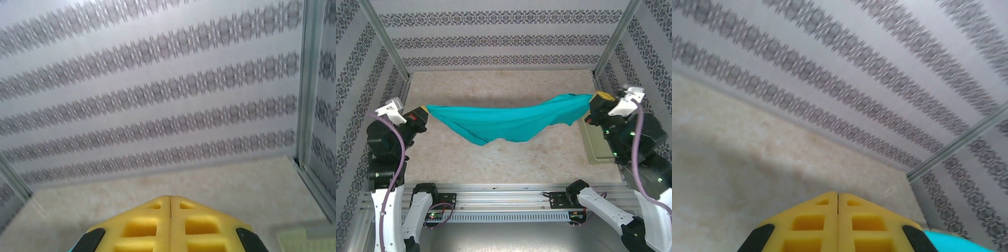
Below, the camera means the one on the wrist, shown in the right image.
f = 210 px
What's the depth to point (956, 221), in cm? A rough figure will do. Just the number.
84
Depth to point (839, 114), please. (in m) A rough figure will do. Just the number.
0.77
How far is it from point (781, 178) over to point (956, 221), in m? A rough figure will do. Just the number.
0.74
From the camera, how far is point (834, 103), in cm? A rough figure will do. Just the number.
74
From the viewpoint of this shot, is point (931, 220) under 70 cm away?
no
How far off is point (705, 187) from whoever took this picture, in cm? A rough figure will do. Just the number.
43
